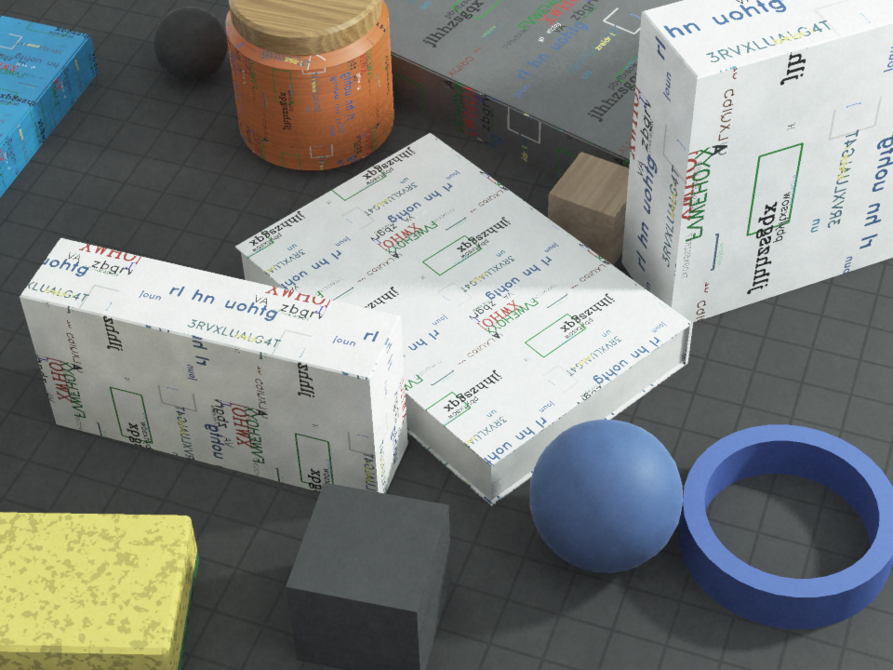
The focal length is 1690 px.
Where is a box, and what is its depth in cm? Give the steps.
Pixel: (219, 368)
Endpoints: (28, 328), (406, 414)
Size in the image = sqrt((406 - 28)^2 + (414 - 328)^2) = 388 px
Physical size ≈ 17.5 cm
Depth = focal length * physical size / size in the image = 1690 * 17.5 / 388 = 76.2 cm
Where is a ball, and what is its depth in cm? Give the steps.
Pixel: (606, 496)
Endpoints: (529, 496), (682, 496)
Size in the image = 682 - 529 = 153 px
Physical size ≈ 6.5 cm
Depth = focal length * physical size / size in the image = 1690 * 6.5 / 153 = 71.8 cm
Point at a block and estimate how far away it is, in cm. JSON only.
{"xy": [369, 581], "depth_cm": 68.5}
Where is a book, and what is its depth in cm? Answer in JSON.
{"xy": [477, 308], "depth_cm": 82.3}
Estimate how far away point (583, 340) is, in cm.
80.8
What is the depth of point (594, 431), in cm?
72.4
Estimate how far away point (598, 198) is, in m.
0.864
